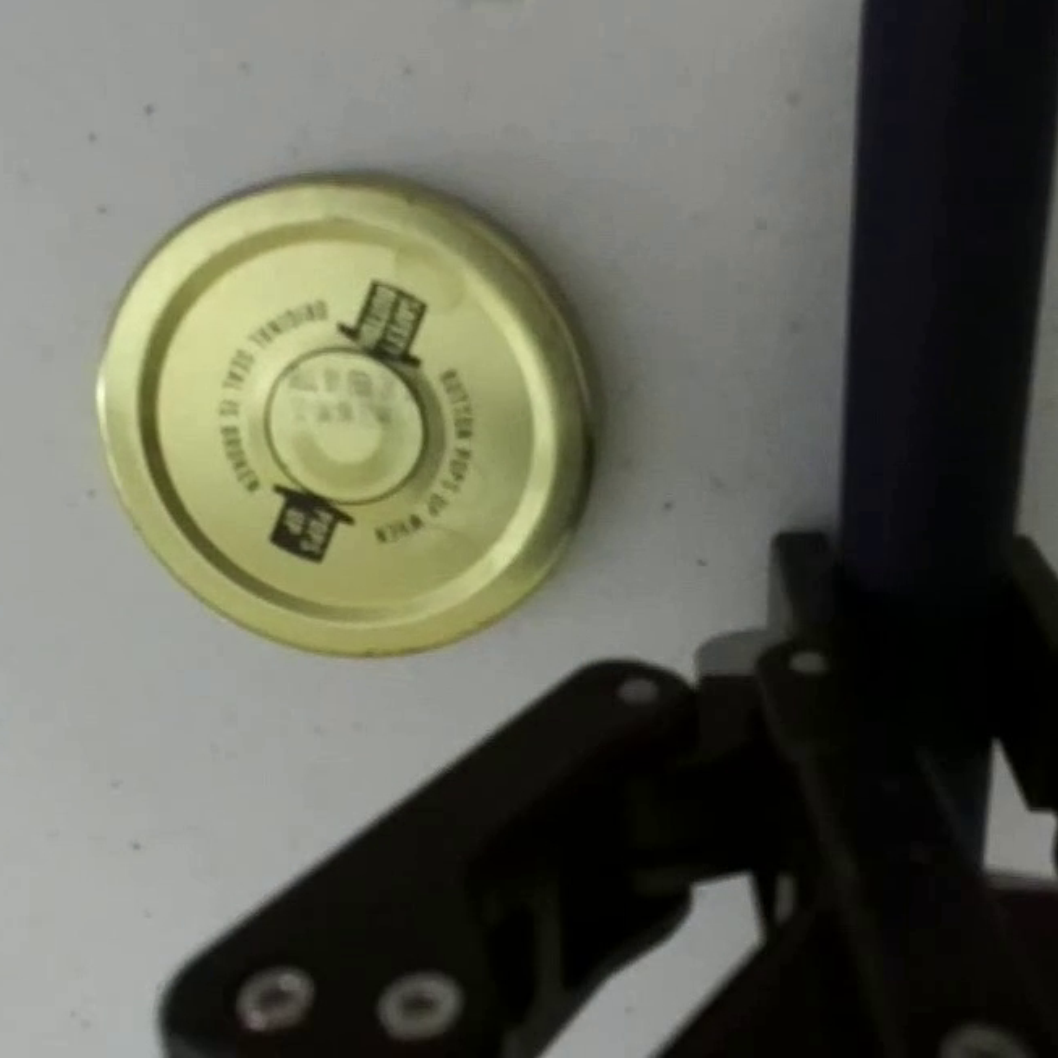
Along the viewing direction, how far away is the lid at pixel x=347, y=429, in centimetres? 15.8
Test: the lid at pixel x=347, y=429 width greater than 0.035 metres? yes
